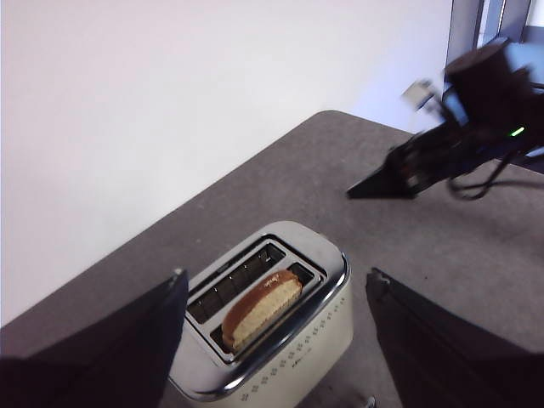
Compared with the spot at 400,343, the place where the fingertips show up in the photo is higher.
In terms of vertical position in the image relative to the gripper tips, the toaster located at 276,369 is further down.
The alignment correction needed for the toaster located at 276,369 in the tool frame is 0.2 cm to the left and 25.2 cm down.
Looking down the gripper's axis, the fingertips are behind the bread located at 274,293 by 24.3 cm.
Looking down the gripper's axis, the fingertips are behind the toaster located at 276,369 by 22.5 cm.
